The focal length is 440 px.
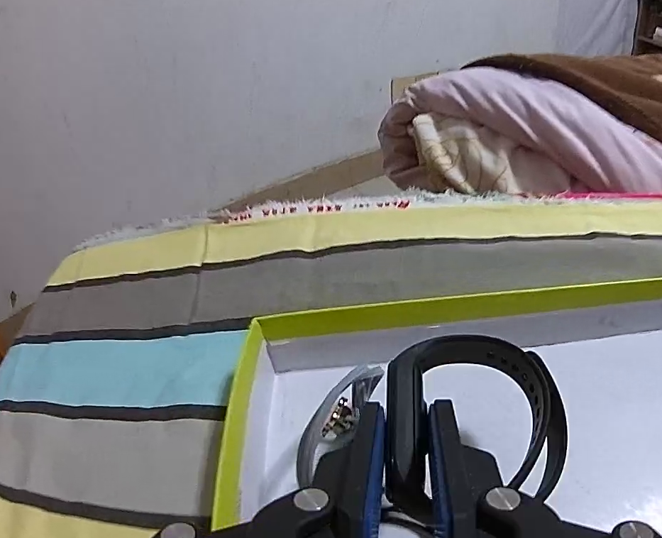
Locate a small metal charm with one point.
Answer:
(340, 417)

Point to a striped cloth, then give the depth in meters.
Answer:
(141, 311), 0.239 meters

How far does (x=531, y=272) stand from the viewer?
0.219 m

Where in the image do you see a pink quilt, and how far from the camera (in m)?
[524,126], 0.444 m

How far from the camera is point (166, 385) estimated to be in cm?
19.6

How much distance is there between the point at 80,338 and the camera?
0.229m

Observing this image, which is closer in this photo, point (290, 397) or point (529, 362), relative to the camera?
point (529, 362)

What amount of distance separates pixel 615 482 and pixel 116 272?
303 millimetres

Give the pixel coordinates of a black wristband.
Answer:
(411,417)

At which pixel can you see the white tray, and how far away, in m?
(609, 495), 0.120 m

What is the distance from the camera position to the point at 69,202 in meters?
0.959

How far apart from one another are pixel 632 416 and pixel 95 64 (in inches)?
43.31

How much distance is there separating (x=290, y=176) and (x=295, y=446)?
113.3cm

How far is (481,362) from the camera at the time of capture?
0.454 feet

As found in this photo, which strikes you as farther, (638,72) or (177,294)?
(638,72)

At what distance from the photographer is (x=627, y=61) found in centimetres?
58.7

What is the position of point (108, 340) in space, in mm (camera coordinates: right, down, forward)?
(-129, 37, 224)

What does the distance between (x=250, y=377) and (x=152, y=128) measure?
0.998m

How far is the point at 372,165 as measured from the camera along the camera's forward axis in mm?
1333

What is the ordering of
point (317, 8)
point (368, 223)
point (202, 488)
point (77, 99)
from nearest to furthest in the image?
point (202, 488)
point (368, 223)
point (77, 99)
point (317, 8)

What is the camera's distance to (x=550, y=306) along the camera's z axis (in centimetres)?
17.0

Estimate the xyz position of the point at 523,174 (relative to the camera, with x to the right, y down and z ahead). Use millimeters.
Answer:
(217, -112, 457)
